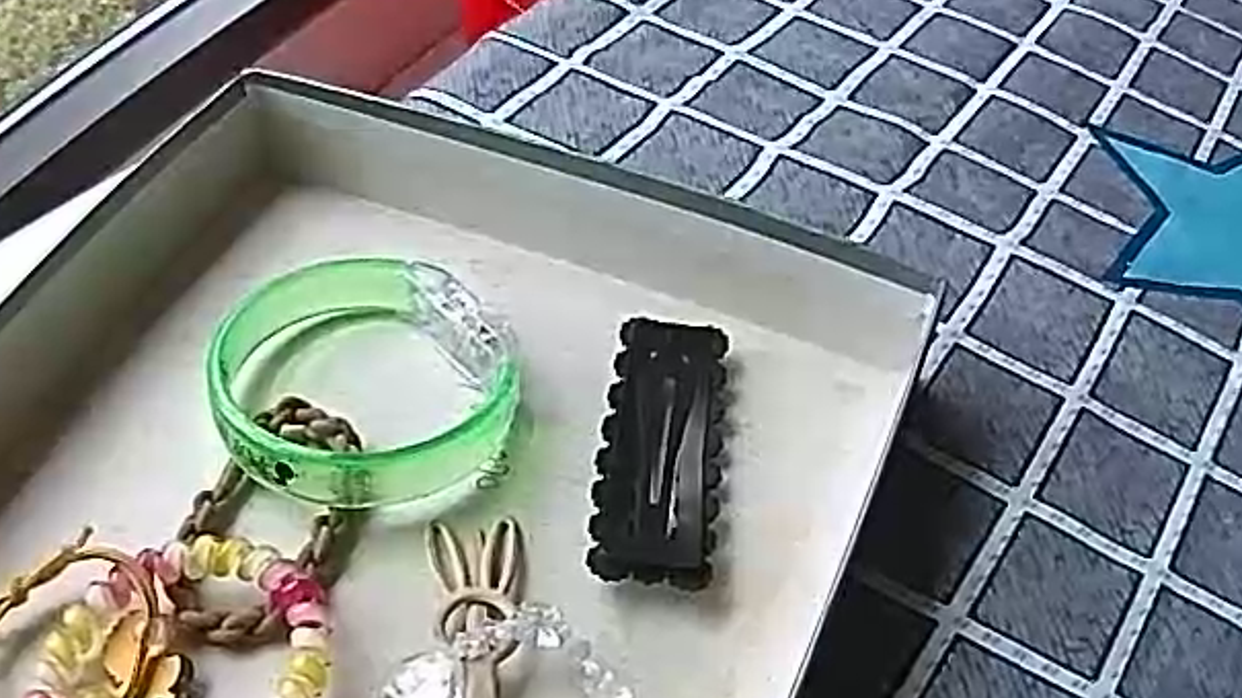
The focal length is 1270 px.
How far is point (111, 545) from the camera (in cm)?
28.0
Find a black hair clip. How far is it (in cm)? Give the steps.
Position in the image: (664, 430)
Edges: (600, 446), (726, 459)
Apparent size = sqrt((726 - 600)**2 + (459 - 446)**2) = 127 px
Actual size ~ 3.0 cm
Depth = focal length * actual size / apparent size = 1270 * 3.0 / 127 = 30.0 cm
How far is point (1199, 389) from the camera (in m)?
0.332
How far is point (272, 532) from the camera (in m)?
0.284
